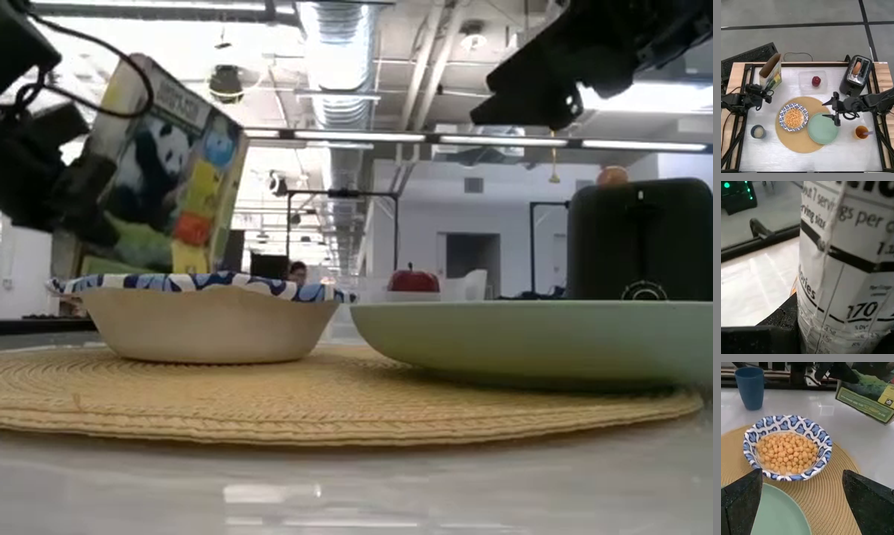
The range from the camera to the point at [809, 446] is 34.6 centimetres.
Along the camera's viewing axis, the bowl at [787, 448] is 33.4 centimetres out.
When the point at [872, 488] and the point at [795, 483] are compared by distance to the camera, the closer is the point at [872, 488].
The point at [866, 375] appears at a camera distance of 39.2 centimetres.
Seen from the camera, the point at [868, 418] lies at a depth of 48.5 centimetres.
